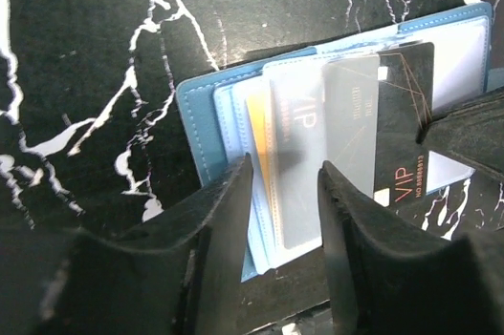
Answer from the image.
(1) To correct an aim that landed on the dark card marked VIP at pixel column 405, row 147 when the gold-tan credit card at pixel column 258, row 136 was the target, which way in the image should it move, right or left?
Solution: left
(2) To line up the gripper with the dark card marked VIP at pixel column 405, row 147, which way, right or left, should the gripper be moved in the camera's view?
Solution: right
